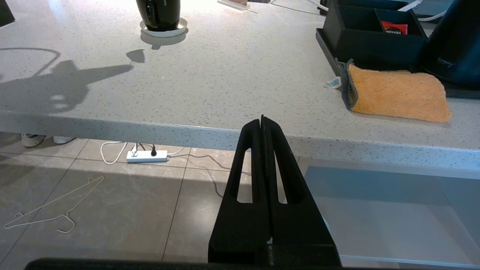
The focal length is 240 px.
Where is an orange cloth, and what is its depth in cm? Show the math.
Pixel: (397, 93)
Edge pixels: (342, 83), (447, 103)
Span in the image = √((447 − 342)² + (103 − 83)²) = 107 px
Actual span ≈ 15.1 cm
Depth = focal length × actual span ÷ span in the image = 240 × 15.1 ÷ 107 = 33.9 cm
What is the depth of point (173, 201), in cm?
117.7
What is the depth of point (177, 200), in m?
1.184
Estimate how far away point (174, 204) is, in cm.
116.7
